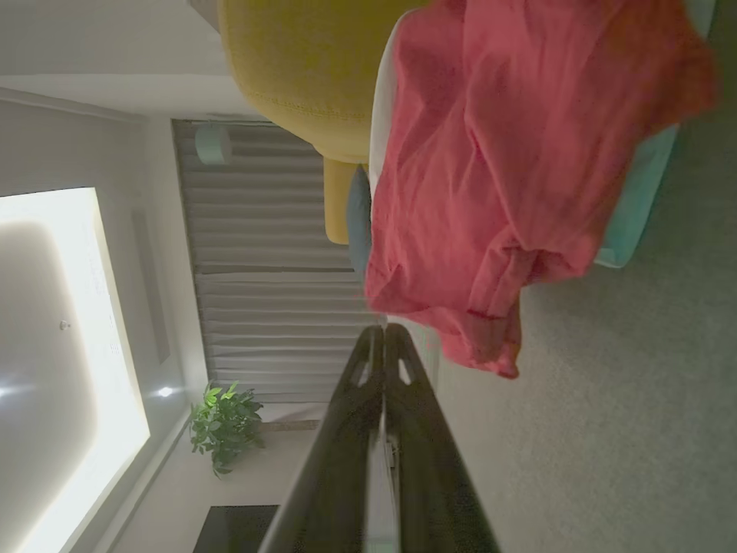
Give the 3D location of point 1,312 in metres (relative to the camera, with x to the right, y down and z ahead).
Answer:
(-2.093, 0.201, 2.135)

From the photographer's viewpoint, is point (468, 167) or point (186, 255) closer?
point (468, 167)

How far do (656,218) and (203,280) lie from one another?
431.3cm

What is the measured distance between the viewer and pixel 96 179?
2963 millimetres

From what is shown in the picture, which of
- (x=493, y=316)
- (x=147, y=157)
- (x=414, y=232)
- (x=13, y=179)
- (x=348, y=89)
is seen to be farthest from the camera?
(x=147, y=157)

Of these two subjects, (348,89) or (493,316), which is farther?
(348,89)

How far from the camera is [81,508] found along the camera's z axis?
2611mm

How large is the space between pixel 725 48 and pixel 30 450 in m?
3.329

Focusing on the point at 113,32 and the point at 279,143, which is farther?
the point at 279,143

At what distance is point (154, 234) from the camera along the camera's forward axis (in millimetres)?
3812

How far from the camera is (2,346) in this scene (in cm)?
213.5

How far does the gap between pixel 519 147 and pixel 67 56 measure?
2240 mm

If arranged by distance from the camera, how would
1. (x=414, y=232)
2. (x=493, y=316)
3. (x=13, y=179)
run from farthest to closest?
(x=13, y=179) → (x=414, y=232) → (x=493, y=316)

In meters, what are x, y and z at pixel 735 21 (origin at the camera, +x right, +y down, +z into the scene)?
(0.107, -0.075, 0.106)

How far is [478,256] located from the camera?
5.47 inches

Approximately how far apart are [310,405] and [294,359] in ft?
1.908

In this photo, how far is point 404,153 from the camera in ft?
0.624

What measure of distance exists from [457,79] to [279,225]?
3876 millimetres

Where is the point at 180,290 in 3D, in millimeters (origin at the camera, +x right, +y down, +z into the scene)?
(-1959, 152, 3991)

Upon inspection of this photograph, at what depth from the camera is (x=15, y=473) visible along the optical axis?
216.6 cm

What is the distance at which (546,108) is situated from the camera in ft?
0.365

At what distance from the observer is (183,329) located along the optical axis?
4.106 m

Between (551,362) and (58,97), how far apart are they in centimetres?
314.1
